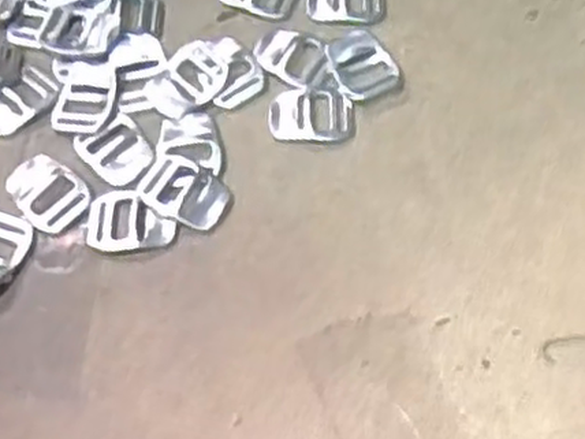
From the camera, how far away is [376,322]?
1.212 ft

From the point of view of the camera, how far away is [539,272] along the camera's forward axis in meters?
0.376

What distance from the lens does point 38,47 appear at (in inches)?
17.67

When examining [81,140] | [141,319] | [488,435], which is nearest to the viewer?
[488,435]

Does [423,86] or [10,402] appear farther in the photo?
[423,86]

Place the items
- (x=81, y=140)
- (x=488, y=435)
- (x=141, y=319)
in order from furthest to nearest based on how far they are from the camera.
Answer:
(x=81, y=140) > (x=141, y=319) > (x=488, y=435)

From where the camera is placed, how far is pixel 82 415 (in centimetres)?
36.1

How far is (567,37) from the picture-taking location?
0.433 meters

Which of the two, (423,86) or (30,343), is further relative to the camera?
(423,86)

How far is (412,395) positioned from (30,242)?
179mm

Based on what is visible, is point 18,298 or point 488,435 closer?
point 488,435

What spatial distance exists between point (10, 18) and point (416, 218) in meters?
0.231

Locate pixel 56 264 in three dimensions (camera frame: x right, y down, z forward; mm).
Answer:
(-103, 20, 395)

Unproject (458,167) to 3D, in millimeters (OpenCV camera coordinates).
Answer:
(75, -23, 403)

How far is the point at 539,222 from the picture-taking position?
387mm

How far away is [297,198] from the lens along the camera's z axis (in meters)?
0.401

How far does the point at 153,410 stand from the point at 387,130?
16.4 centimetres

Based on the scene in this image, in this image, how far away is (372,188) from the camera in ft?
1.318

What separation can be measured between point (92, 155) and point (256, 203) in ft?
0.264

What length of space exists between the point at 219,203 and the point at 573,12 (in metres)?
0.199

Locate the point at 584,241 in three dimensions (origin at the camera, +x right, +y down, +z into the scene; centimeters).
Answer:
(12.5, 0.9, 38.2)

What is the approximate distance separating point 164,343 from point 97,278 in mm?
43

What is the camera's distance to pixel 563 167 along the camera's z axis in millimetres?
398
